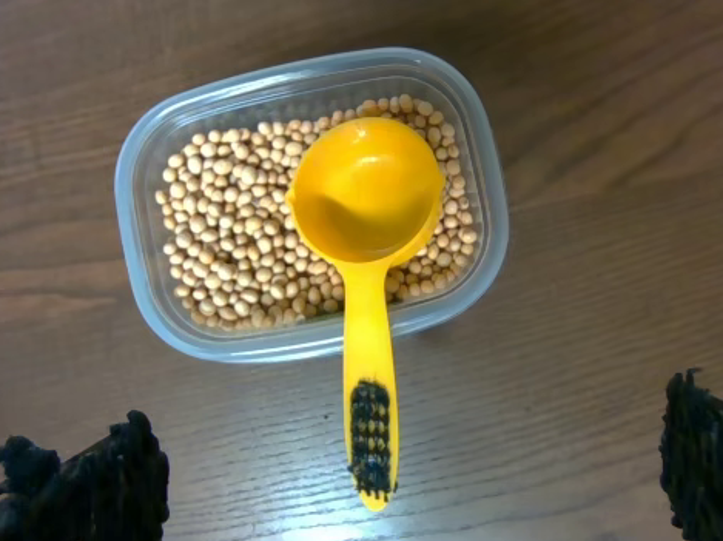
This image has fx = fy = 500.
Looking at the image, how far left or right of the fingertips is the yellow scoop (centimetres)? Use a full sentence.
The side offset from the fingertips to the yellow scoop works out to 1.5 centimeters left.
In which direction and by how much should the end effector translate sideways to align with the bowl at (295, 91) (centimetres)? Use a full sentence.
The arm's lateral step to align the jaws with the bowl is 4.4 centimeters left.
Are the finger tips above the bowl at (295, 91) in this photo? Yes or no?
No.
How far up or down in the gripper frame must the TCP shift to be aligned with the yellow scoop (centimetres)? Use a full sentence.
In the wrist camera image, the vertical offset of the yellow scoop from the gripper's pointing line is 0.7 centimeters up.
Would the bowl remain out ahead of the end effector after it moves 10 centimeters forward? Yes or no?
Yes
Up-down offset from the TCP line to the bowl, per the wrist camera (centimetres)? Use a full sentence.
In gripper coordinates, the vertical delta from the gripper's pointing axis to the bowl is 5.1 centimeters up.
